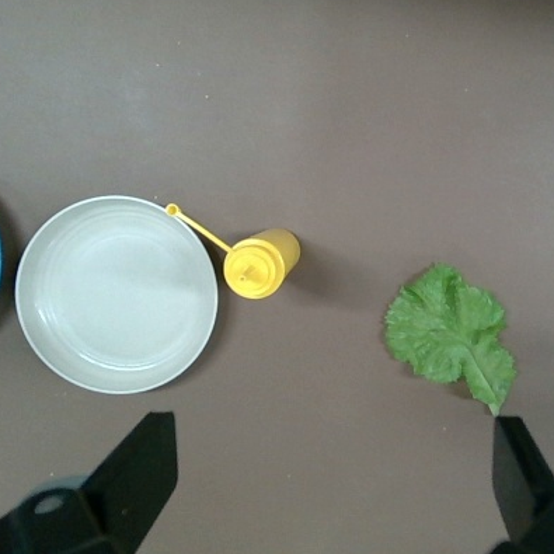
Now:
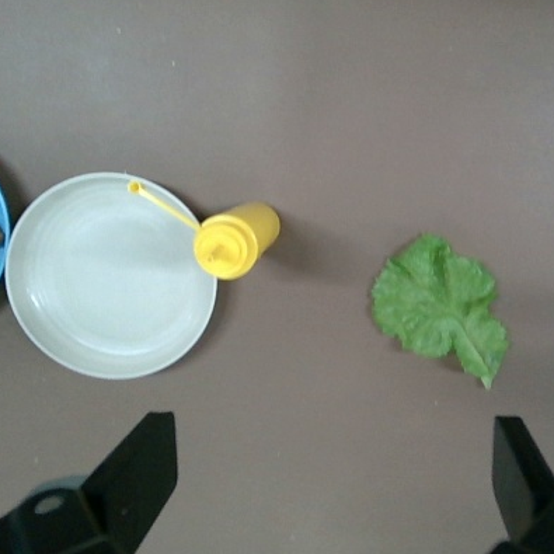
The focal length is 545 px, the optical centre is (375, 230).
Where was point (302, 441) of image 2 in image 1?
[312, 463]
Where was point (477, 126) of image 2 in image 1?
[489, 163]
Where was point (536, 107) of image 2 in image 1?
[545, 146]
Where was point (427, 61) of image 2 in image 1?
[443, 100]
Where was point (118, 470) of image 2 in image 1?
on the gripper
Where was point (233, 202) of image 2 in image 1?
[257, 228]
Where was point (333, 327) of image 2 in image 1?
[346, 351]
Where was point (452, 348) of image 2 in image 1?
[461, 375]
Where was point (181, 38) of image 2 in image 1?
[214, 73]
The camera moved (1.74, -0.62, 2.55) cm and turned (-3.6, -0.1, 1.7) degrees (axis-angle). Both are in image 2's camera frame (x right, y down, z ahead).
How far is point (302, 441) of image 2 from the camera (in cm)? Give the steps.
In image 1: (312, 463)
Lens distortion: small
Corrected for the turn = (312, 463) rotated by (3.6, 0.1, -1.7) degrees = (321, 425)
Disparity in x = 321 - 302 = 19 px
Pixels from centre = 321 - 375 = -54 px
Depth = (focal length * move right - pixels from centre * move ahead) / disparity = (545 * 1.74 - (-54) * 2.55) / 19 = (948.3 - (-137.7)) / 19 = 1086 / 19 = 57.2 cm
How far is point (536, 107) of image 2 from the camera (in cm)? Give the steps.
In image 1: (545, 146)
Lens distortion: small
Corrected for the turn = (545, 146) rotated by (3.6, 0.1, -1.7) degrees = (545, 105)
Disparity in x = 545 - 536 = 9 px, too small to triangulate
Depth by eye ≈ 53.6 cm
